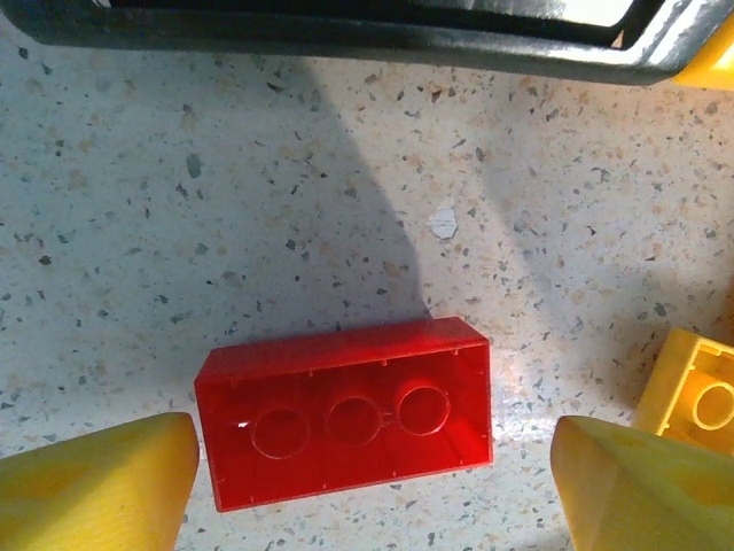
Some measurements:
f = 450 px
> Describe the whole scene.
A pale speckled surface is seen from a gripper's camera, with the gripper's yellow fingers at the lower left and lower right. A hollow red toy brick sits between them, and part of a yellow brick shows at the right edge. A shiny black object runs along the top, and shadows fall across the surface.
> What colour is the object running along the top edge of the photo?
Black
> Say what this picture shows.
A red toy brick lies with its hollow side showing on a speckled surface between two yellow gripper fingers, with part of a yellow brick to the right and a black object along the top.
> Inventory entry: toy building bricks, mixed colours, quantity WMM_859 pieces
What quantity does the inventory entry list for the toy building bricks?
WMM_859 pieces
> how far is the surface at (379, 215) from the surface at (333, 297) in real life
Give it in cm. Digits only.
2.4
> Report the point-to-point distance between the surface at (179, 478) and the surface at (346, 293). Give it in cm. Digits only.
5.6
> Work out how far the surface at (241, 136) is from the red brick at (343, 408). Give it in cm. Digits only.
6.8
